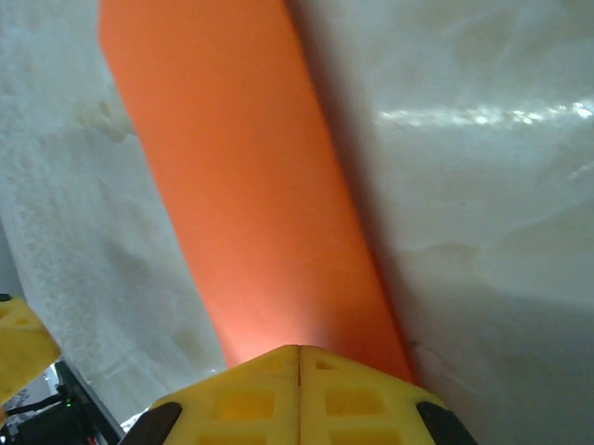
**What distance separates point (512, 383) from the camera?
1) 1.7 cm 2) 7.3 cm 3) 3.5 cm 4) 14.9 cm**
2

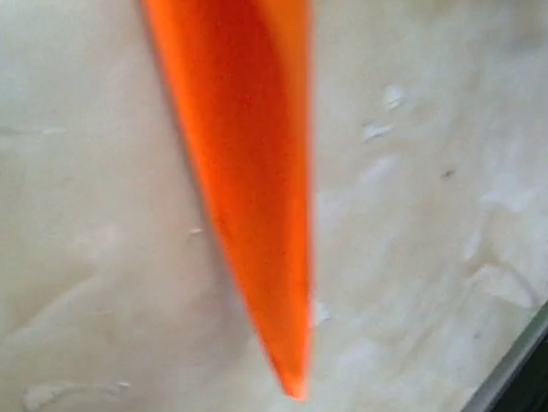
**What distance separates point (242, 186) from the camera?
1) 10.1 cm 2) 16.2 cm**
1

